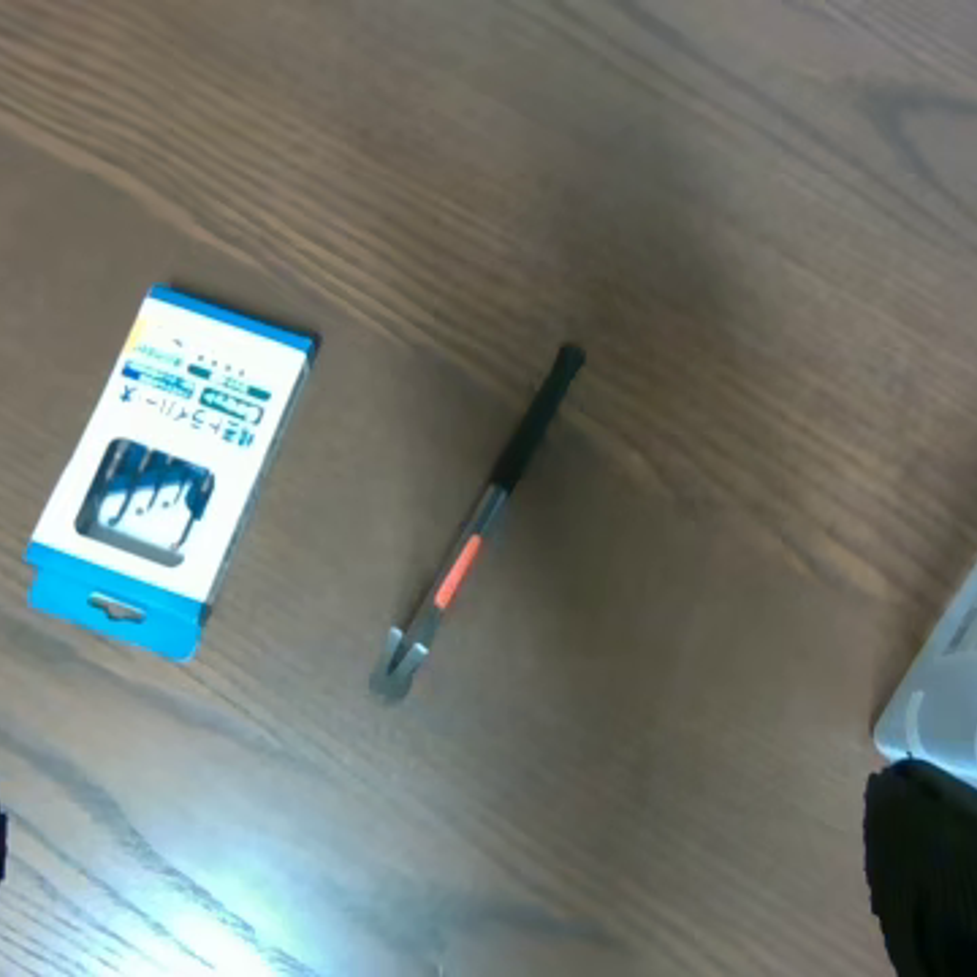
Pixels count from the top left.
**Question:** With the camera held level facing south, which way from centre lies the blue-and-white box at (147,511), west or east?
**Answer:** east

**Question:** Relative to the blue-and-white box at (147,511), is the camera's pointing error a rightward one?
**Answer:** yes

